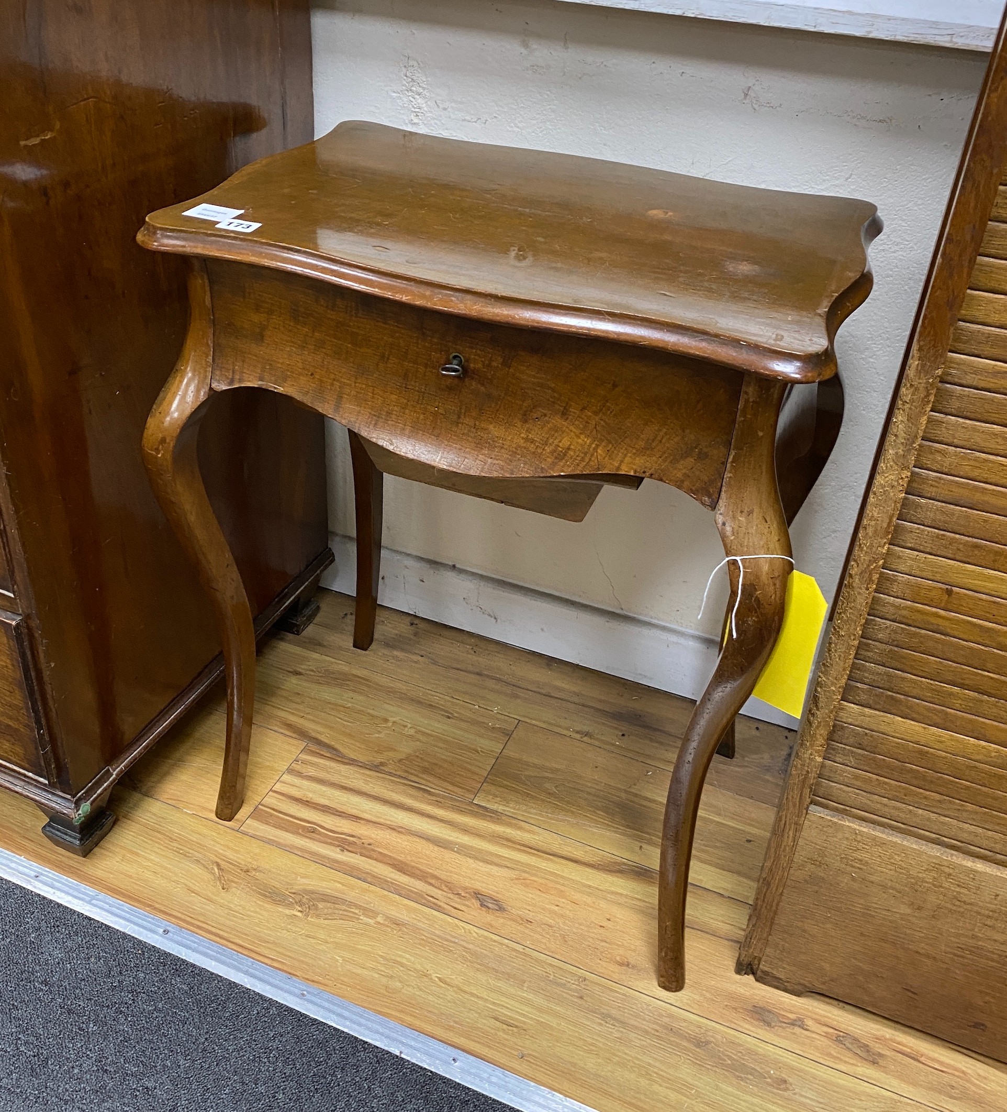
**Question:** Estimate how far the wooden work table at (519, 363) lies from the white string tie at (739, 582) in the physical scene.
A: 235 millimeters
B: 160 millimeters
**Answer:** A

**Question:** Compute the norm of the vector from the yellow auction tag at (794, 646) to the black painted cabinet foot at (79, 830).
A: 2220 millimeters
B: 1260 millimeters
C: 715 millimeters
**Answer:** C

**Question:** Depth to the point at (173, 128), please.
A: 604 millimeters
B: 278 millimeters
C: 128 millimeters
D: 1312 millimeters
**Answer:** D

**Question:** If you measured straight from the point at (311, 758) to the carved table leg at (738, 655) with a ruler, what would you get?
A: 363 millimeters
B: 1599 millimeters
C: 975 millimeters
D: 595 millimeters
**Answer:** D

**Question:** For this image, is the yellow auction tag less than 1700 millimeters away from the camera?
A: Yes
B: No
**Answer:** A

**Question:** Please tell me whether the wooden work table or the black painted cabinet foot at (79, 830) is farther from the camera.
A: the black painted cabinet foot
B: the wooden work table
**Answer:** A

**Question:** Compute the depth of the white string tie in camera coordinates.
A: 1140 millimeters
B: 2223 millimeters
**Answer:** A

